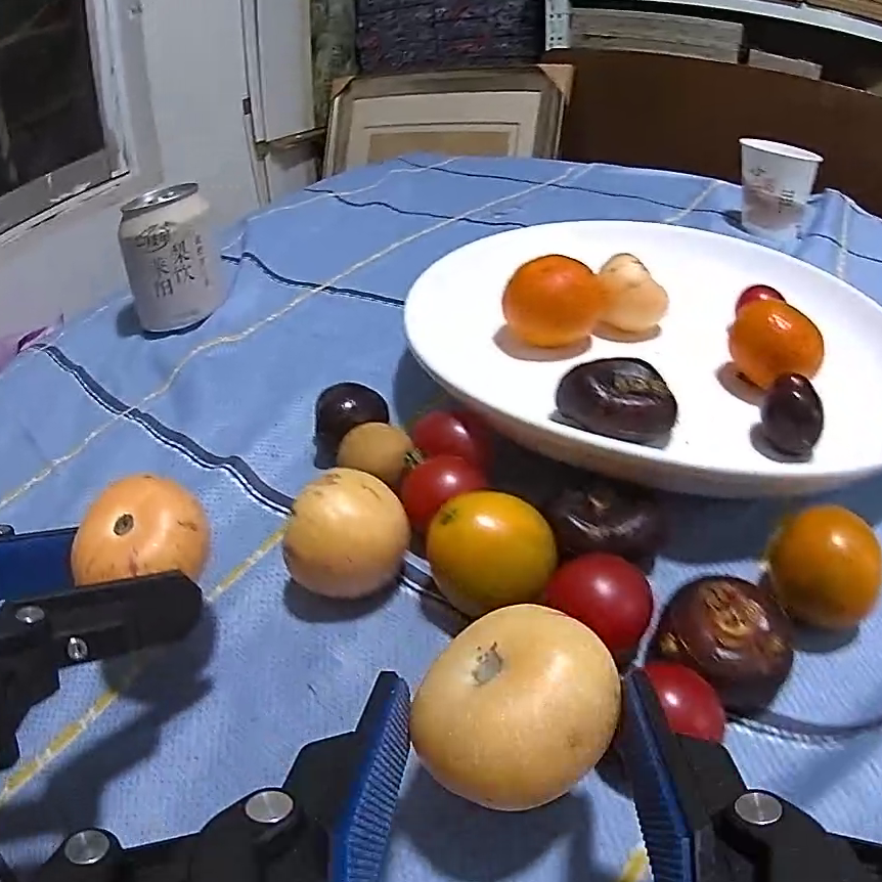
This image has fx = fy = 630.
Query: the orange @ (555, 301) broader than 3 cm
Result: yes
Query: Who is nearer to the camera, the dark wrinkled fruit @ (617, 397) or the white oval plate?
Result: the dark wrinkled fruit
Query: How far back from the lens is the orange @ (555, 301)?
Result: about 27.3 cm
